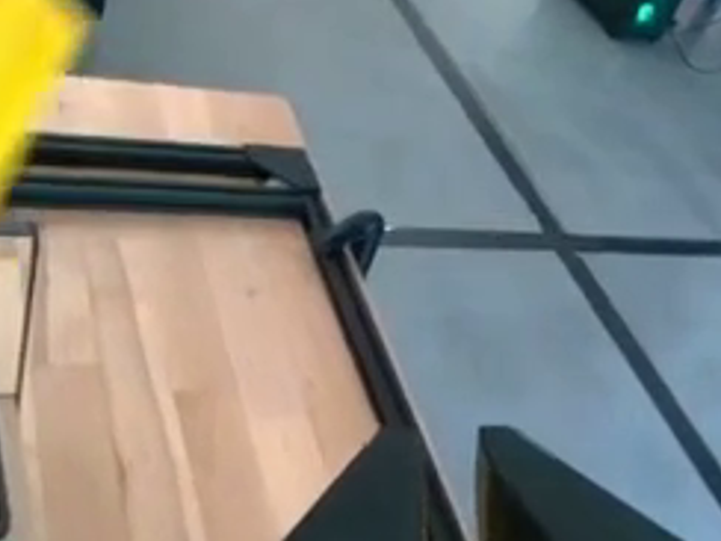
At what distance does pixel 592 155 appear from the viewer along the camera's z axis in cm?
306.9

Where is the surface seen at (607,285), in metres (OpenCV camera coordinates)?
(0.657, 0.040, 2.550)

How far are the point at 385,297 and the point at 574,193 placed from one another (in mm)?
892

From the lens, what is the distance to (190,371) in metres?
0.699

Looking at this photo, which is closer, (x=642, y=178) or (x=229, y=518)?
(x=229, y=518)

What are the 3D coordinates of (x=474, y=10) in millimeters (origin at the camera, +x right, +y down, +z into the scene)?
(423, -964, 3601)

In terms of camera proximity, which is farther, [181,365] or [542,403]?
[542,403]

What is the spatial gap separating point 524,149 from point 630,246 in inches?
18.10

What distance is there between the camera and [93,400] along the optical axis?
653 mm

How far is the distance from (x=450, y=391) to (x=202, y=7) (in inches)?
61.56

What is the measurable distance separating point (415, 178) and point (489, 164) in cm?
29.6

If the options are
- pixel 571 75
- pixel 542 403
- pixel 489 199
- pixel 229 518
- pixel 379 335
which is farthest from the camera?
pixel 571 75

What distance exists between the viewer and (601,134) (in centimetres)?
319.7

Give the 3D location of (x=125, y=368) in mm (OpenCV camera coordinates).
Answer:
(-167, 70, 682)

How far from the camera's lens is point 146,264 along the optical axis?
765mm

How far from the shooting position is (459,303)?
229.9cm

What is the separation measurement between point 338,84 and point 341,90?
0.023m

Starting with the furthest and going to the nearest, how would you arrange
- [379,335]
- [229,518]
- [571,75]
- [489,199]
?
[571,75] → [489,199] → [379,335] → [229,518]

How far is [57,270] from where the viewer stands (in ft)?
2.402

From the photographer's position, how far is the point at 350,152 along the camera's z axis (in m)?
2.646

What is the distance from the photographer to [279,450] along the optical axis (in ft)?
2.202

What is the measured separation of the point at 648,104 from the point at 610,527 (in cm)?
359.2

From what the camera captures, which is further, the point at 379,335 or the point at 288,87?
the point at 288,87
